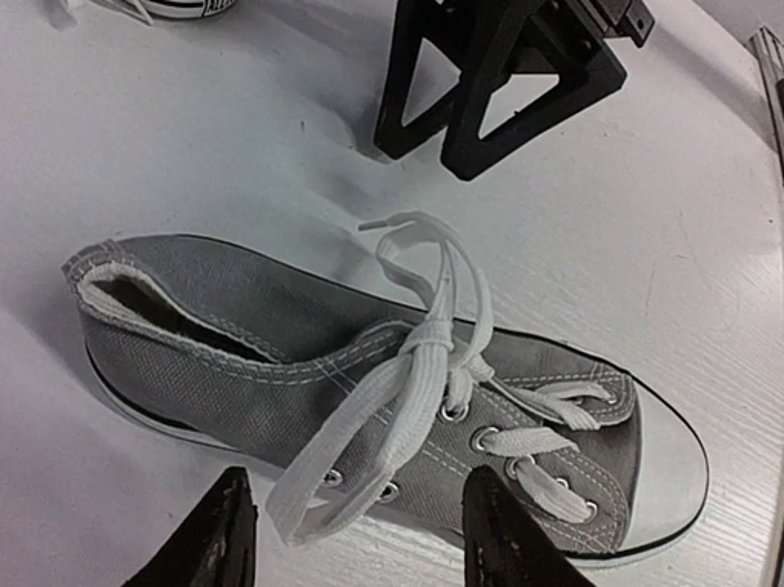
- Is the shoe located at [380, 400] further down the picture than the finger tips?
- No.
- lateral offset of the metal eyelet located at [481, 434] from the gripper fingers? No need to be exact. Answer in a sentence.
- The lateral move that lines the hand up with the metal eyelet located at [481, 434] is 3 cm right.
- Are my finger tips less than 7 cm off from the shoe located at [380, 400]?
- Yes
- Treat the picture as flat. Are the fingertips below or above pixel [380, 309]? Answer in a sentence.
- The fingertips appear below pixel [380, 309] in the picture.
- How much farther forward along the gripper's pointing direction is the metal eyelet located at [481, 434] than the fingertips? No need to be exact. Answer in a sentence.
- The fingertips would come level with the metal eyelet located at [481, 434] after a forward move of 4 cm.
